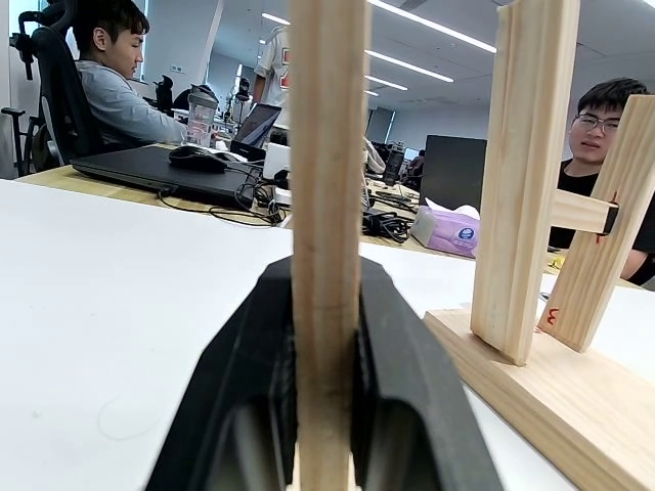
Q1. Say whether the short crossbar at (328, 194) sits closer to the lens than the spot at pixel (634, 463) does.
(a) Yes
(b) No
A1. a

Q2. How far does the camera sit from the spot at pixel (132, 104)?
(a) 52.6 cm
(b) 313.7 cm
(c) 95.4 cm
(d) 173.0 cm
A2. c

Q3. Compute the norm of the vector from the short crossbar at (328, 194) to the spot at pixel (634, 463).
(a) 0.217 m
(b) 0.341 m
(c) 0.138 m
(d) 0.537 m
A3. a

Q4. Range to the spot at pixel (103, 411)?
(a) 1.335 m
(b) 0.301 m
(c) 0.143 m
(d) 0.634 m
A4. c

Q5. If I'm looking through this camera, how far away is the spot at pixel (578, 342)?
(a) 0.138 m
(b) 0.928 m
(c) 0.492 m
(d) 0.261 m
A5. d

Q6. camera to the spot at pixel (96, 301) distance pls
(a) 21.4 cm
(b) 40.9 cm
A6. a

